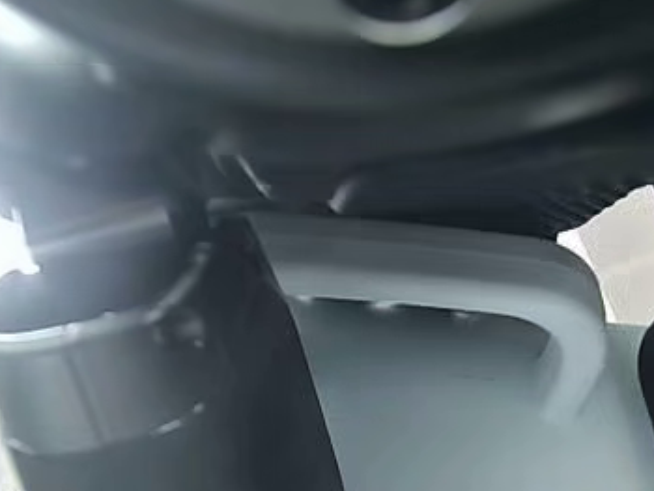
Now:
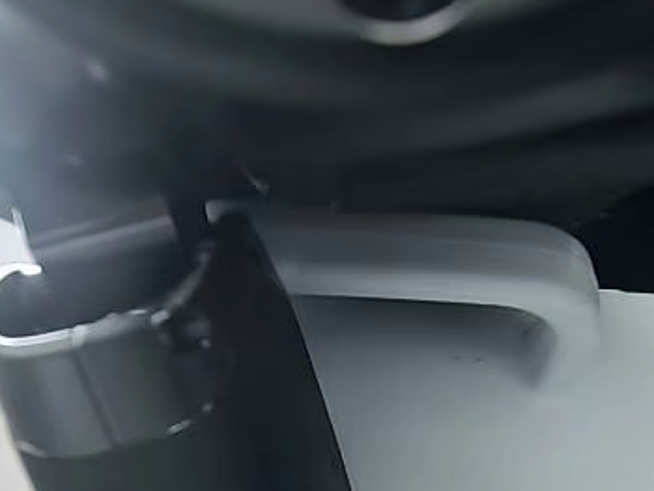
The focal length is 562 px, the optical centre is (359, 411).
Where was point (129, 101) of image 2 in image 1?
on the gripper
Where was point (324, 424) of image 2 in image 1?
on the gripper
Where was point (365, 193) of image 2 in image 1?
on the gripper
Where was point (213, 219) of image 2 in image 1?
on the gripper
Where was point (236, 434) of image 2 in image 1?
on the gripper
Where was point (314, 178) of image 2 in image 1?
on the gripper
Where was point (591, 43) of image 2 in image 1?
on the gripper
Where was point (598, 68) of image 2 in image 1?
on the gripper
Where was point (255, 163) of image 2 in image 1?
on the gripper
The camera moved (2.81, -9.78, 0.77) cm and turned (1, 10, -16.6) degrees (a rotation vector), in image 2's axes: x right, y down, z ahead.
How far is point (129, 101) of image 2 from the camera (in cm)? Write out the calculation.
In image 1: it moves with the camera, so can't triangulate
Estimated depth ≈ 4.7 cm
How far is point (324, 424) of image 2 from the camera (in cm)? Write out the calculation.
In image 1: it moves with the camera, so can't triangulate
Estimated depth ≈ 7.2 cm
